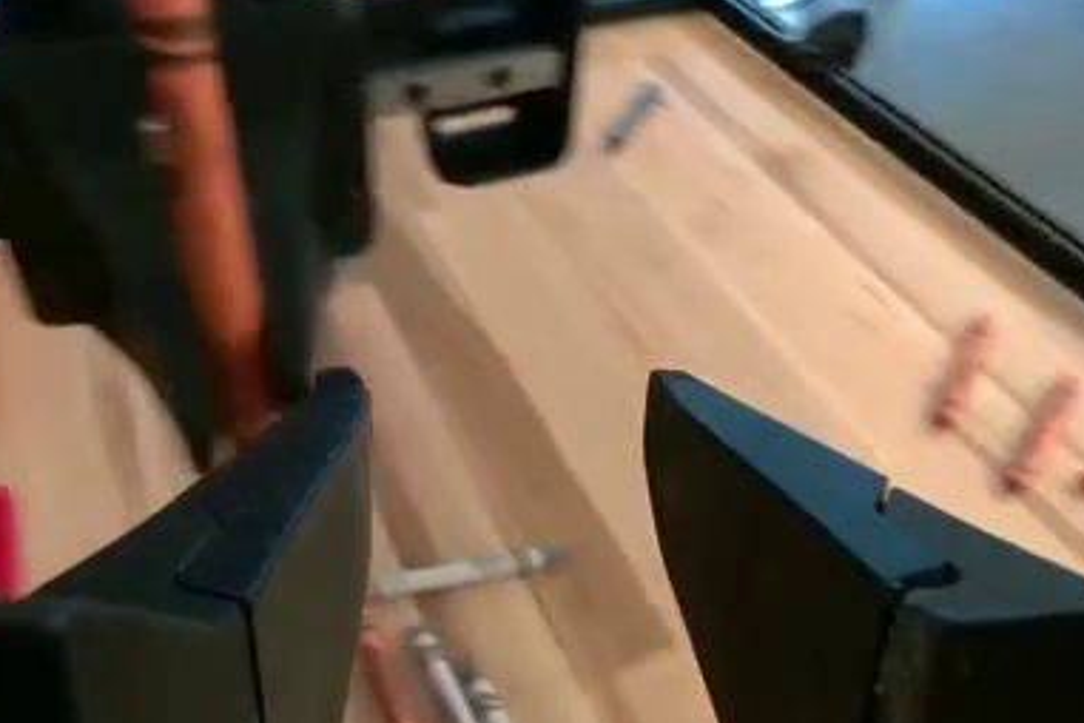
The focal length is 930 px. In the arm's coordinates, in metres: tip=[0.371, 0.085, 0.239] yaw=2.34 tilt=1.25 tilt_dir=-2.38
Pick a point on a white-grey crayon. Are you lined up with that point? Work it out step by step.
White-grey crayon: pixel (505, 565)
Spot straight below the gripper: below the image
Offset right in the image ≈ 0.018 m
Offset up in the image ≈ 0.133 m
Image right, in the arm's axes = (cos(yaw), sin(yaw)) = (cos(2.34), sin(2.34)) = (-0.696, 0.718)
Image up, in the arm's axes = (-sin(yaw), cos(yaw)) = (-0.718, -0.696)
Move = offset right × image right + offset up × image up = 0.018 × (-0.696, 0.718) + 0.133 × (-0.718, -0.696) = (-0.108, -0.080) m
New position = tip + move = (0.371, 0.085) + (-0.108, -0.080) = (0.263, 0.005) m
Length of the move = √((-0.108)² + (-0.080)²) = 0.134 m
Lined up (within 0.02 m)? 0.134 ≥ 0.02, so no
